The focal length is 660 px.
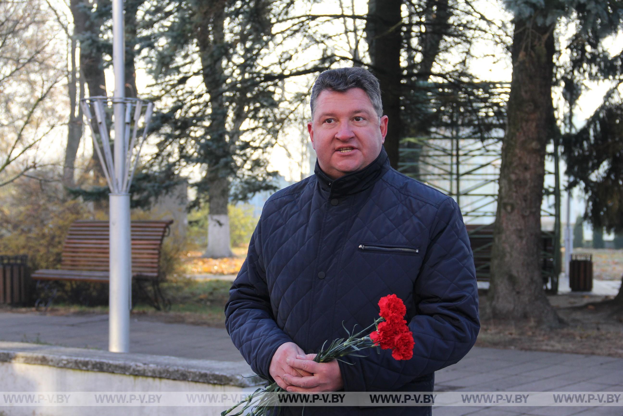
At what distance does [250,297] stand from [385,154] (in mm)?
725

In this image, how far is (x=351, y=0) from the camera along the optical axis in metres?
12.2

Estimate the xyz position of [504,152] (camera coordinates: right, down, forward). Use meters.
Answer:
(2.62, -0.75, 8.97)

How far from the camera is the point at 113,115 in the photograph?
7629mm

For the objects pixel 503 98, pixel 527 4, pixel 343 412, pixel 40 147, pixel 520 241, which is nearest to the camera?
pixel 343 412

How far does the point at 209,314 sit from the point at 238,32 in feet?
14.7

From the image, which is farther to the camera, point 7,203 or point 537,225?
point 7,203

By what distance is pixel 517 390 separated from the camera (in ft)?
18.3

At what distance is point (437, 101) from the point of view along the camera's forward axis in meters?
11.3

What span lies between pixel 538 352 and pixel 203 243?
17.1 meters

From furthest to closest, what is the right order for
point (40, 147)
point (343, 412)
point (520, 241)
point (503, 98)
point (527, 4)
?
point (40, 147) → point (503, 98) → point (520, 241) → point (527, 4) → point (343, 412)

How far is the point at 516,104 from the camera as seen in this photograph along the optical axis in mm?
8867

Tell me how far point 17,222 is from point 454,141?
10.4 metres

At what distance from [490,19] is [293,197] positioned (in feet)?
29.3

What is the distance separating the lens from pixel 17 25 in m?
13.6

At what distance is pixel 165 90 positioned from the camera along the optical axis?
10.7 meters

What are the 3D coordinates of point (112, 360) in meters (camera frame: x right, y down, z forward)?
(-1.39, 1.07, 4.64)

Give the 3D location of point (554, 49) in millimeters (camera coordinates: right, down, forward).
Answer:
(3389, -2204, 9211)

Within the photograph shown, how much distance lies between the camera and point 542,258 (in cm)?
1395

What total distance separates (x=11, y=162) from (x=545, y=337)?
33.5ft

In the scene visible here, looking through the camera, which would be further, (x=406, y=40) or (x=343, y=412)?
(x=406, y=40)

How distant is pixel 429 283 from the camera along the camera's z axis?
2.08 m
